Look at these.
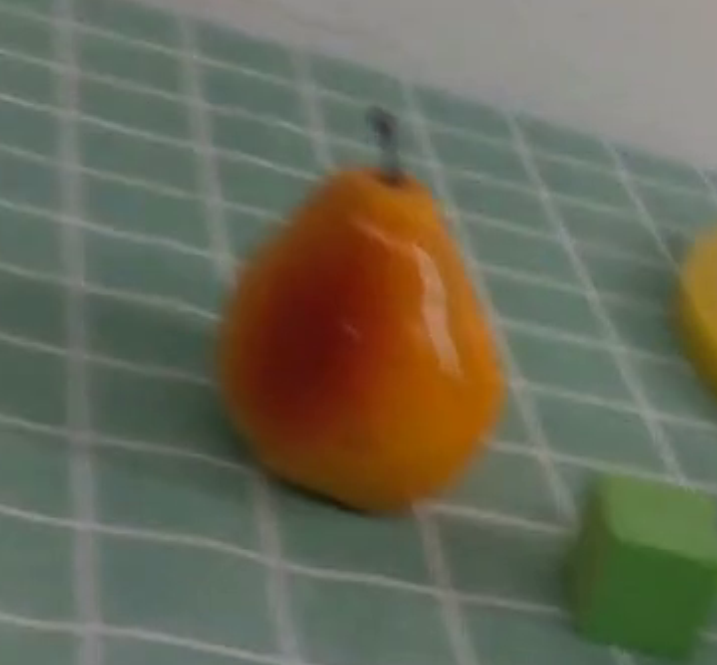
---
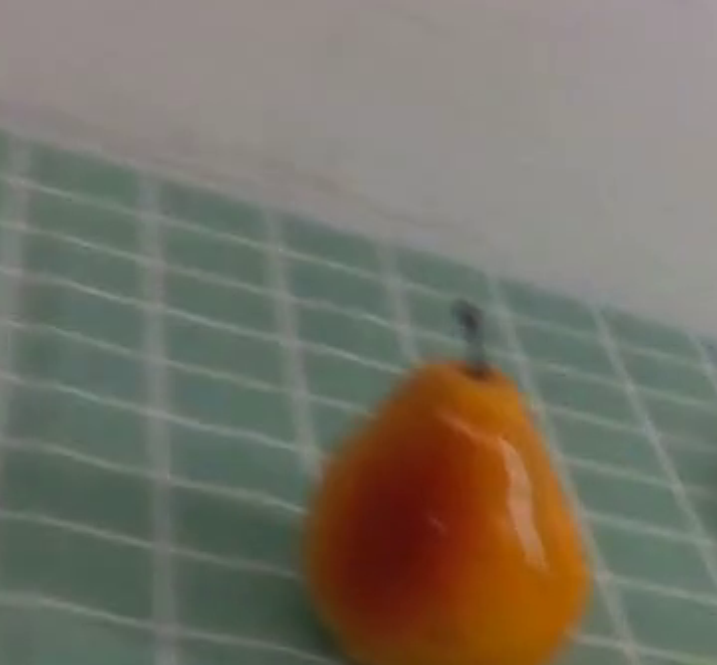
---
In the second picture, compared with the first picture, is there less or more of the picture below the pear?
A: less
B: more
A: less
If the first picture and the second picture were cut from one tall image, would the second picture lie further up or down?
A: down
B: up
B: up
